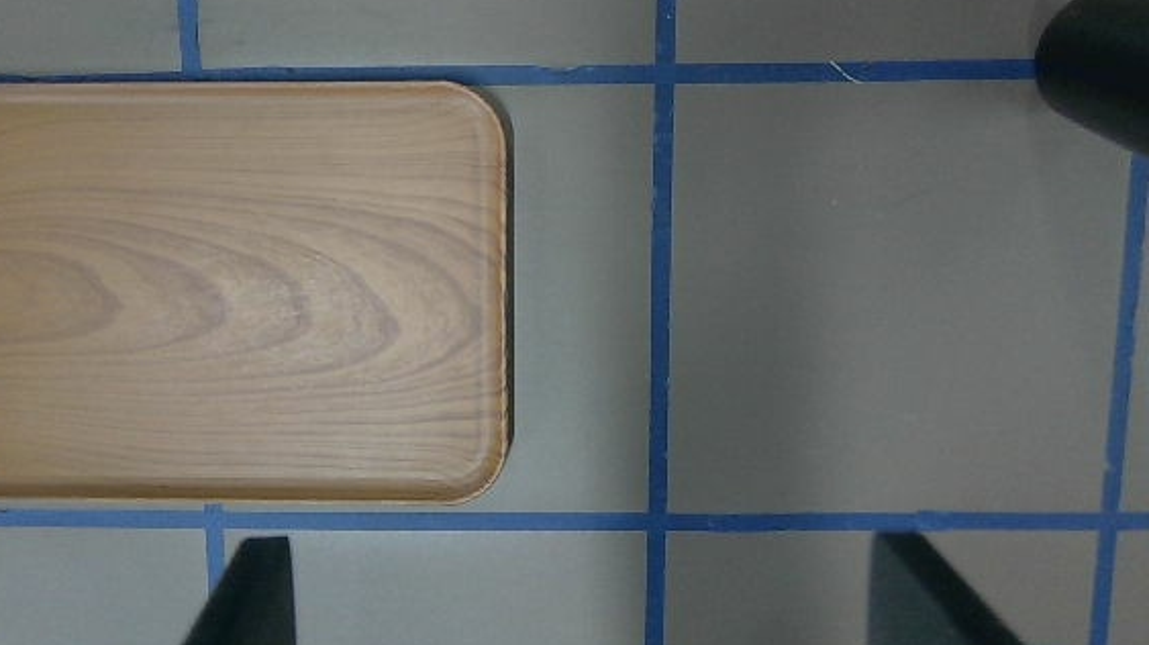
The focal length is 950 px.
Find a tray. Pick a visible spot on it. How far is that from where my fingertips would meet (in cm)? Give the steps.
Where the fingertips would meet: pixel (574, 557), depth ~ 16.0 cm
Tray: pixel (198, 290), depth ~ 50.3 cm
Forward = object depth - fingertip depth = 50.3 - 16.0 = 34.3 cm
Right of the fingertips ~ -17.3 cm
Down from the fingertips ~ -1.9 cm
Straight-line distance = sqrt(forward**2 + right**2 + down**2) = sqrt(34.3**2 + (-17.3)**2 + (-1.9)**2) = 38.5 cm
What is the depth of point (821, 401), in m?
0.50
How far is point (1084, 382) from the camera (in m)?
0.50
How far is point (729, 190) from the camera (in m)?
0.49
